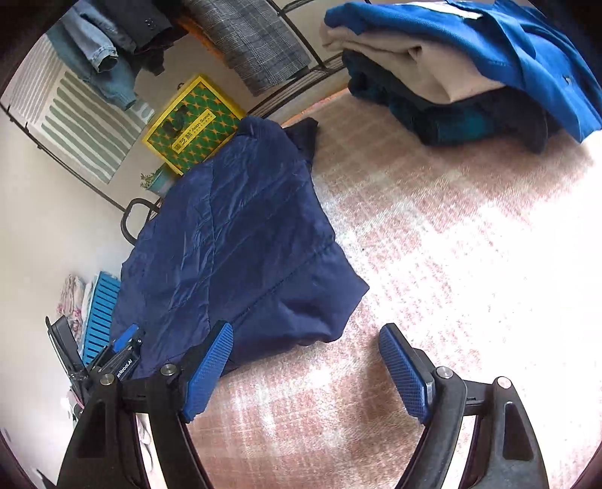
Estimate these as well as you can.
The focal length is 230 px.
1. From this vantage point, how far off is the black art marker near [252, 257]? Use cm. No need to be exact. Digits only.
not in frame
